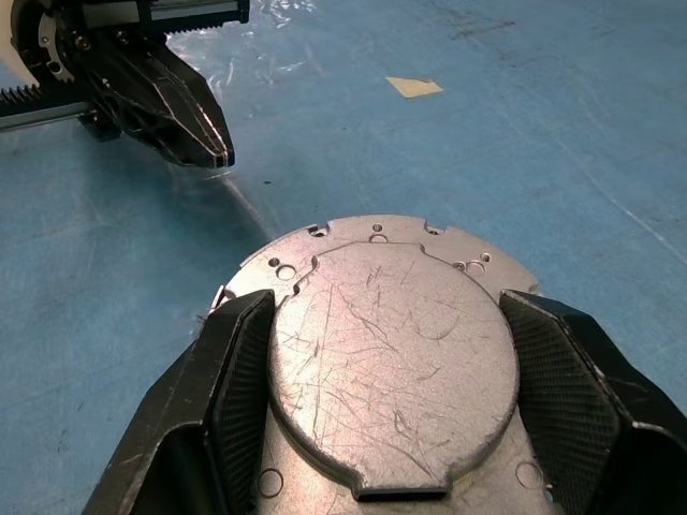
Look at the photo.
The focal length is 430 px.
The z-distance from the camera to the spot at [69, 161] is 22.3 centimetres.
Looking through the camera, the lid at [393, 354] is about 8.7 centimetres away.
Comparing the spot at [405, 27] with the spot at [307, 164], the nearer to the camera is the spot at [307, 164].
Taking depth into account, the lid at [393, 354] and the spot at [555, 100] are 23.3 centimetres apart.
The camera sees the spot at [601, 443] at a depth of 6.3 centimetres.
